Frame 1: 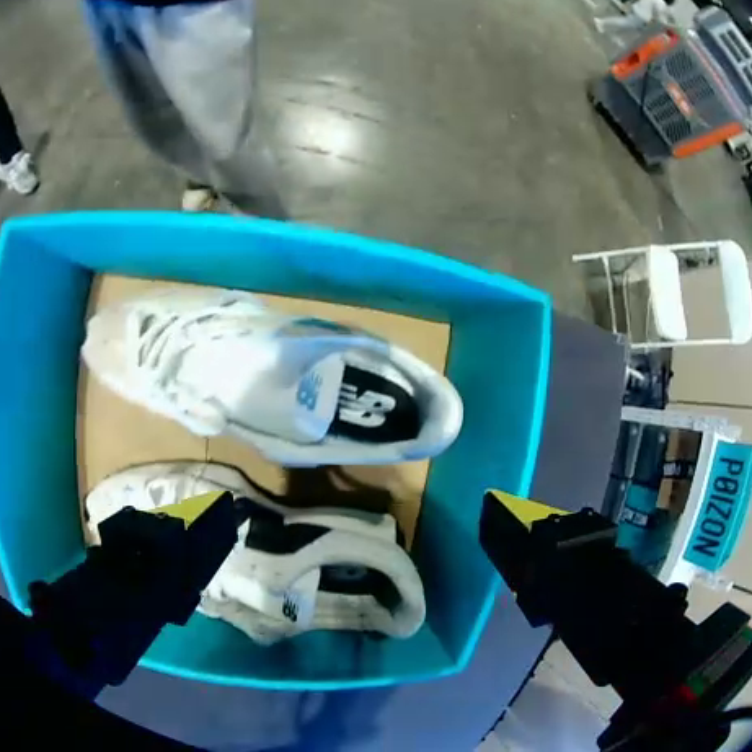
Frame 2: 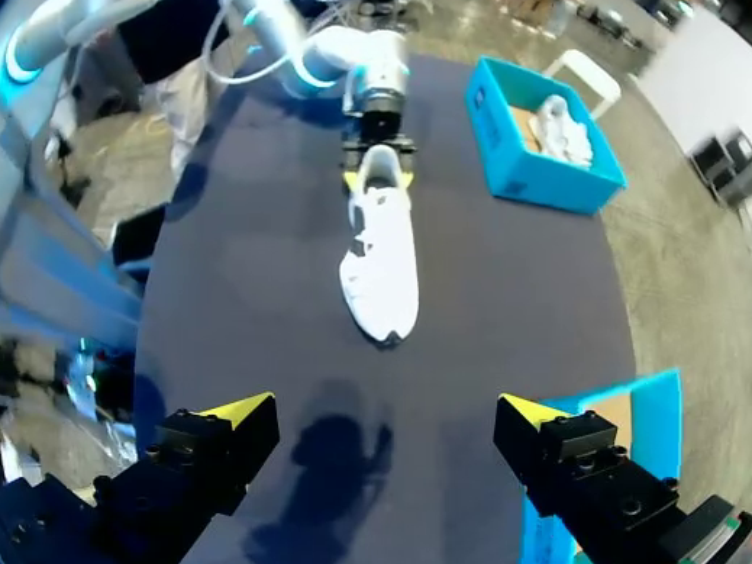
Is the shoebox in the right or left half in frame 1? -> left
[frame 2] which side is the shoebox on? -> right
